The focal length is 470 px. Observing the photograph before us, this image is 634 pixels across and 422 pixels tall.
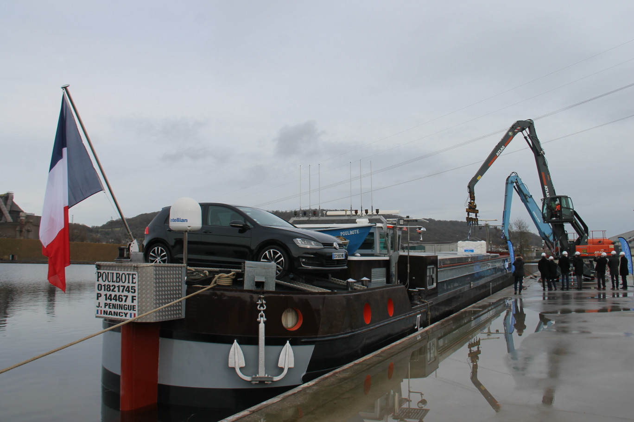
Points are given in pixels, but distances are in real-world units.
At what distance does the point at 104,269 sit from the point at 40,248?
65.4 meters

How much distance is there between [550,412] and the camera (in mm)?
4848

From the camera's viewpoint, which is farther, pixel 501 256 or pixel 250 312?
pixel 501 256

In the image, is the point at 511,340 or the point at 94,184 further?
the point at 511,340

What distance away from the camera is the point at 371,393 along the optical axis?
5465 mm

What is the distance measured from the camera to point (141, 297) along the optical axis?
218 inches

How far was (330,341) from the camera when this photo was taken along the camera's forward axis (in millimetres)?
6559

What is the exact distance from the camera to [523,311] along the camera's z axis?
13.0 meters

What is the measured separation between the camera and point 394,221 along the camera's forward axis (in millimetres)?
13367

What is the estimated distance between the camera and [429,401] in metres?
5.27

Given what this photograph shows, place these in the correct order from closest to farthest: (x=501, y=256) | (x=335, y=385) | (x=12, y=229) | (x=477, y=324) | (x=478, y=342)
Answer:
1. (x=335, y=385)
2. (x=478, y=342)
3. (x=477, y=324)
4. (x=501, y=256)
5. (x=12, y=229)

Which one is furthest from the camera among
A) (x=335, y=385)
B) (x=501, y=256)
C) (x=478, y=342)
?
(x=501, y=256)

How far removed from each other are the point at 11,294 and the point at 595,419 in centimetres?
2440

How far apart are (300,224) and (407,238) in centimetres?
306

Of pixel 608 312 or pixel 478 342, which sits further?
pixel 608 312

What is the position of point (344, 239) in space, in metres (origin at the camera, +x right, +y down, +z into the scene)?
(0.64, 0.67, 10.95)

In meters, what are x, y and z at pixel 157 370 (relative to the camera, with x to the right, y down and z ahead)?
(-2.06, 2.07, 6.02)

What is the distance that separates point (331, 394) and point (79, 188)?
4.72 meters

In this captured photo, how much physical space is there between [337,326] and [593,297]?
45.2 ft

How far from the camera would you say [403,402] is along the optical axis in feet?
17.3

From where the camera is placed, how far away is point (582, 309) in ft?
43.2

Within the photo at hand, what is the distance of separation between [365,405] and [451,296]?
10.3m

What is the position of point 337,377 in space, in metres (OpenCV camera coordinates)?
(0.25, 2.10, 5.88)
